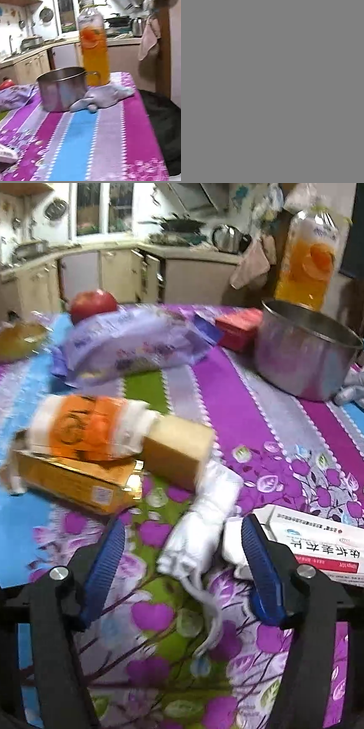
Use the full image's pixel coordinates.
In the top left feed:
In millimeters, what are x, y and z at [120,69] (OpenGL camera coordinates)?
(262, 198, -1702)

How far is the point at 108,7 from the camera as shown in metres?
3.267

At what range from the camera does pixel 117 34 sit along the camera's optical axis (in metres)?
2.107

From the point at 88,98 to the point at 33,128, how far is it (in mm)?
150

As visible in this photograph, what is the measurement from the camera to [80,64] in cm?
315.2

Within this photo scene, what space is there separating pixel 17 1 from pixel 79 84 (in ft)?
9.364

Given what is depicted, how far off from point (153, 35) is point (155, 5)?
25.9cm

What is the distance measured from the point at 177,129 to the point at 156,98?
1.150 feet

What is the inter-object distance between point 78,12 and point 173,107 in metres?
2.776

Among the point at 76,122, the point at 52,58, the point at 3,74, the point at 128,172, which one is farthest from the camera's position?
the point at 52,58

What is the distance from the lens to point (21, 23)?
122.75 inches

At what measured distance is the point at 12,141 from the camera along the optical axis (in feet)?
1.268

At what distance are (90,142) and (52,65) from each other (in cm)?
289.9

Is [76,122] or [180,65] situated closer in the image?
[76,122]

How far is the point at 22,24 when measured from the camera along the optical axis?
312.9 cm

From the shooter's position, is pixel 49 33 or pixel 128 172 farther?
pixel 49 33

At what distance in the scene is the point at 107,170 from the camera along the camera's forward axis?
263mm

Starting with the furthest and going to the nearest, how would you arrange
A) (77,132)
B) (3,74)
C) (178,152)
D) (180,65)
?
(3,74)
(180,65)
(178,152)
(77,132)

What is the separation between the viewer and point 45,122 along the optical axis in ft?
1.469

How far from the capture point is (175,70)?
1.398 metres

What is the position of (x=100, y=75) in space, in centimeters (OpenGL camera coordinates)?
(3.4, 5.1, -63.9)

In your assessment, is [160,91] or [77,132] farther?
[160,91]

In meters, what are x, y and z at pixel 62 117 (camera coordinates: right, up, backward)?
(-0.067, -0.064, -0.454)
